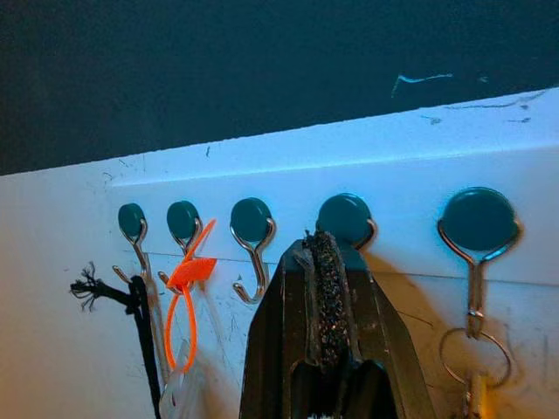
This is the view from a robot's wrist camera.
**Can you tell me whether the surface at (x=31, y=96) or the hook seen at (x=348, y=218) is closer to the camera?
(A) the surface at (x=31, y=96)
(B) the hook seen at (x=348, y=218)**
B

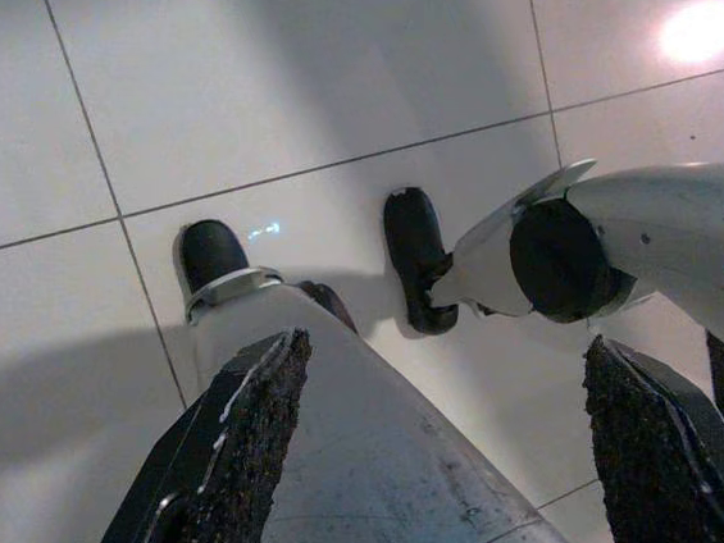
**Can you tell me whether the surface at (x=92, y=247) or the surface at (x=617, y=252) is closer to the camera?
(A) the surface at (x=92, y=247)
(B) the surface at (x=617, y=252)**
B

